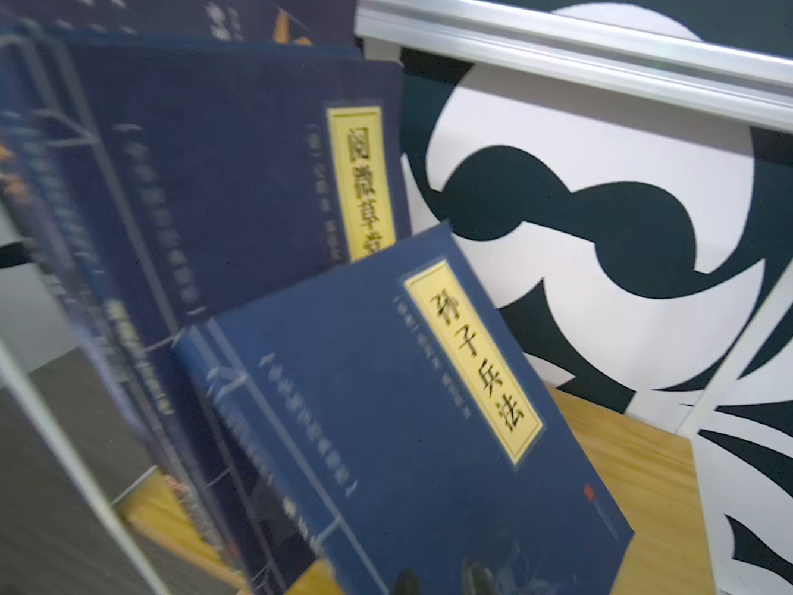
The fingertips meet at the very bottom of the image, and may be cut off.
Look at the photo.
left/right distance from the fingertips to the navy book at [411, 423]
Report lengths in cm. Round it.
left: 1 cm
